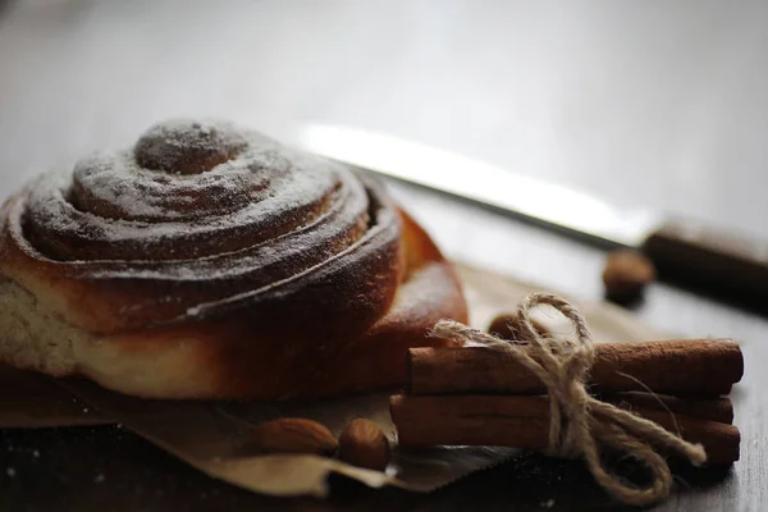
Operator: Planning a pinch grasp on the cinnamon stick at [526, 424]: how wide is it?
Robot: 12 mm
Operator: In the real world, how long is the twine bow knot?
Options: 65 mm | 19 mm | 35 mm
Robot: 65 mm
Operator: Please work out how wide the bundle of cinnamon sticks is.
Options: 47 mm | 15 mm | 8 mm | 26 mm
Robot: 26 mm
